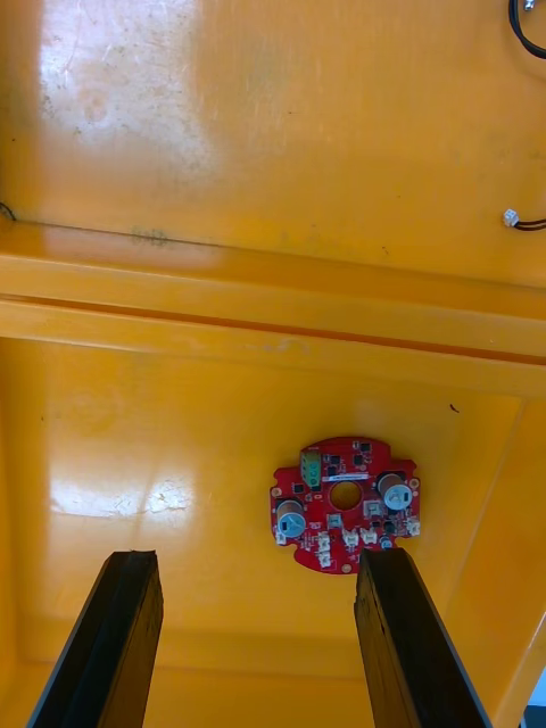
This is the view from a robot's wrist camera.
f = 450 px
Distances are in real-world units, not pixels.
Tell me how far it is between the spot at (238, 100) and the spot at (236, 504).
~22.4 cm
What distance is the spot at (370, 151) from the camera at?
~21.3 cm
In this picture, how far from the camera is the spot at (438, 84)?
~20.3 cm
Which object lies further away from the lens, the spot at (236, 504) or the spot at (523, 312)?
The spot at (236, 504)
depth of the spot at (195, 361)
~24.6 cm
Checking: how far is the spot at (238, 100) from my camera right now?
~20.4 cm
Are the camera and the spot at (438, 122) more than 30 cm apart?
No
